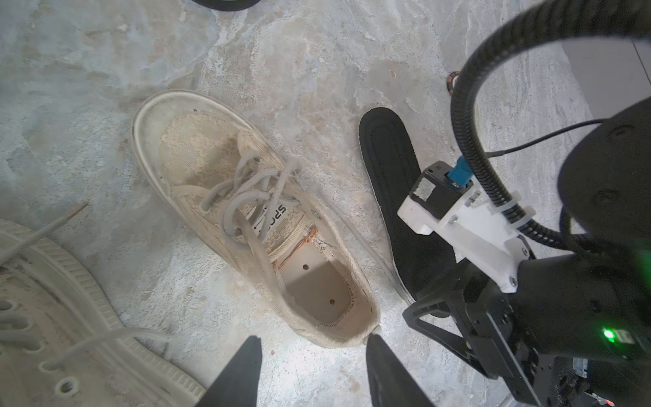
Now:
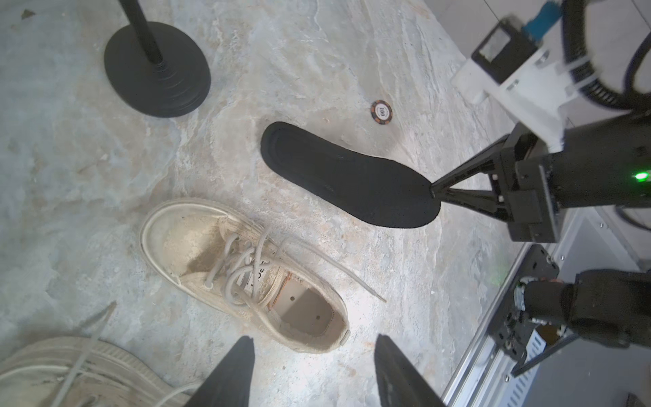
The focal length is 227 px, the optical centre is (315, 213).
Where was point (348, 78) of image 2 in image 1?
[429, 35]
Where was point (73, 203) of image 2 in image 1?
[70, 67]
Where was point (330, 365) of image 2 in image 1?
[330, 368]
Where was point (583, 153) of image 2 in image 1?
moved
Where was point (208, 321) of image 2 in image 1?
[194, 263]
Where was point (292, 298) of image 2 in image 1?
[305, 267]
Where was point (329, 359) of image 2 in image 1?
[331, 361]
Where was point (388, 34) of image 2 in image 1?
[485, 2]
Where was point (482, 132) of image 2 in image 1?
[569, 149]
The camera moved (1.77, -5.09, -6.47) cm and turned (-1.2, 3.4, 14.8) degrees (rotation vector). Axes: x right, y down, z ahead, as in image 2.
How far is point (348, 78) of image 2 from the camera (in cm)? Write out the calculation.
Same point in image 1: (429, 35)
Lens distortion: small, but non-square pixels can throw off triangulation
Depth by eye ≈ 36.6 cm
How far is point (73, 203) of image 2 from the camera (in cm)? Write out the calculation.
Same point in image 1: (70, 67)
Lens distortion: small, but non-square pixels can throw off triangulation
Depth by eye ≈ 24.0 cm
